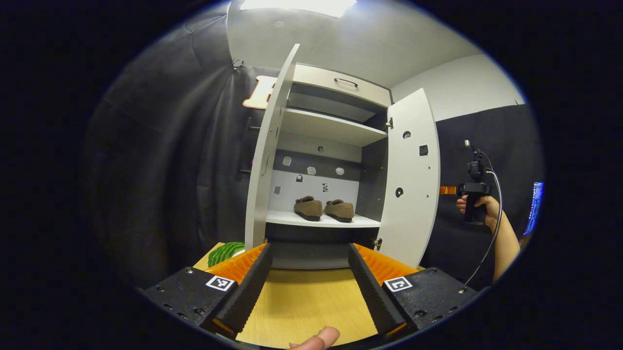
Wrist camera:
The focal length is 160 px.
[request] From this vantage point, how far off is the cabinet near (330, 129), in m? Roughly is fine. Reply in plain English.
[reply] Looking through the camera, the cabinet near (330, 129) is about 0.66 metres away.
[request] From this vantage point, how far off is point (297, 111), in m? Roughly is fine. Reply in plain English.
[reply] Looking through the camera, point (297, 111) is about 0.54 metres away.
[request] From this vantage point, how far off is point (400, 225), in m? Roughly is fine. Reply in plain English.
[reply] Looking through the camera, point (400, 225) is about 0.45 metres away.
